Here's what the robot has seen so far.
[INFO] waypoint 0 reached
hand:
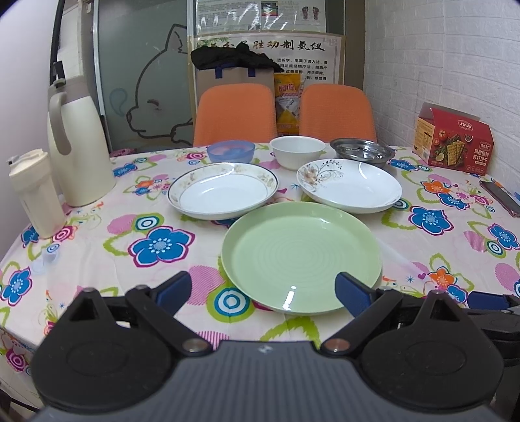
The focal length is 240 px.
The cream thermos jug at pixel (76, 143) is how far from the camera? 0.33m
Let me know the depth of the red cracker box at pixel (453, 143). 0.49m
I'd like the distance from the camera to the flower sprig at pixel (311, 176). 0.44m
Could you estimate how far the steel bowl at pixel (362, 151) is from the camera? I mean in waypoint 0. 0.52m
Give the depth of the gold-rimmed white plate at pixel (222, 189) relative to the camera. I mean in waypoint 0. 0.41m
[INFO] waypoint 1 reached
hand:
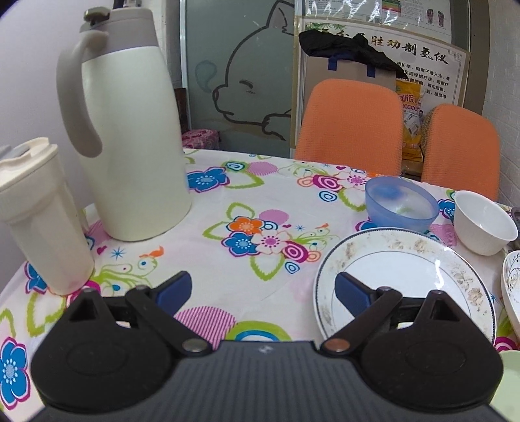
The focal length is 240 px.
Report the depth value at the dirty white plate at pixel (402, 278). 0.21m
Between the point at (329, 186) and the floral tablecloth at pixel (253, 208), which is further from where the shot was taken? the point at (329, 186)
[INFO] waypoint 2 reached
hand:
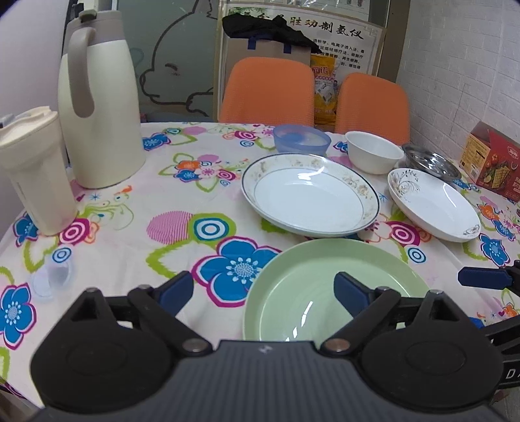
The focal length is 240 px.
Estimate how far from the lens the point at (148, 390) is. 0.04m
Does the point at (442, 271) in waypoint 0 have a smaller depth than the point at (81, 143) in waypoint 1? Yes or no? no
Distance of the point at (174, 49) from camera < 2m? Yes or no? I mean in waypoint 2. yes
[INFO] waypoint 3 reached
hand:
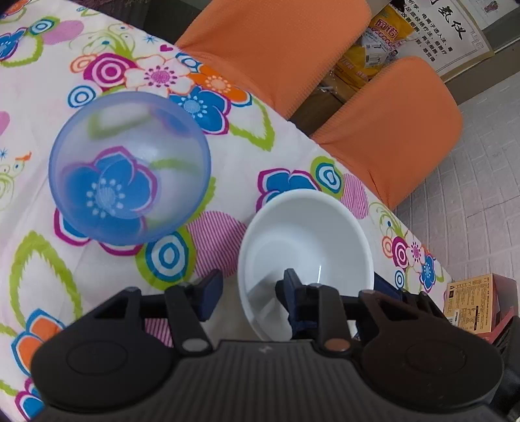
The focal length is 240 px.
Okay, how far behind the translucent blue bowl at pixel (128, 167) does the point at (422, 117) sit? 0.42m
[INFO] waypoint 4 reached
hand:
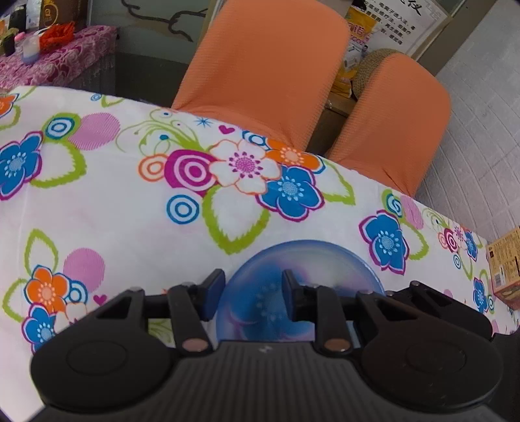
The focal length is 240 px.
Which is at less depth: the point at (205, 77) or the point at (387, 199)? the point at (387, 199)
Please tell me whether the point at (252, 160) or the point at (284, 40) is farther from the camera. the point at (284, 40)
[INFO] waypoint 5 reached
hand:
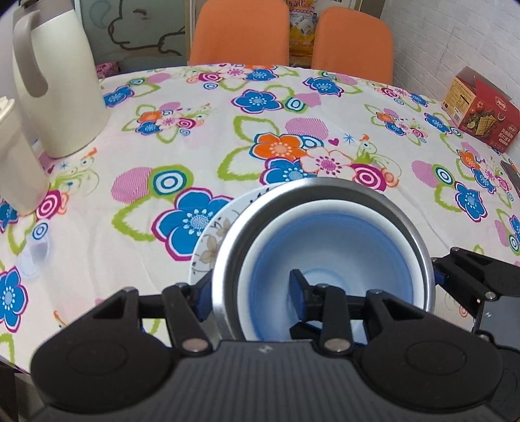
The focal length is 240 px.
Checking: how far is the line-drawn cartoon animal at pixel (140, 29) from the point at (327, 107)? 1.40m
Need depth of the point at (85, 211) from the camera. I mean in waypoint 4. 0.15m
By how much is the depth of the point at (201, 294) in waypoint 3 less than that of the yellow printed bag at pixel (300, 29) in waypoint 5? 0.86m
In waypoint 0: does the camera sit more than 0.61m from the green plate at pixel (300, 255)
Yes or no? no
